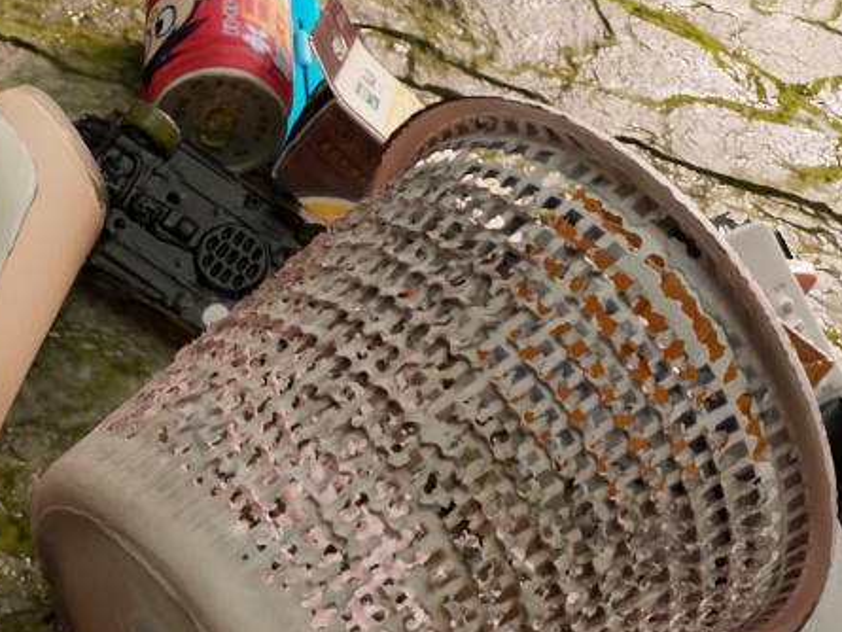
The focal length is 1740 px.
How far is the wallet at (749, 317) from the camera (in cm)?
73.1
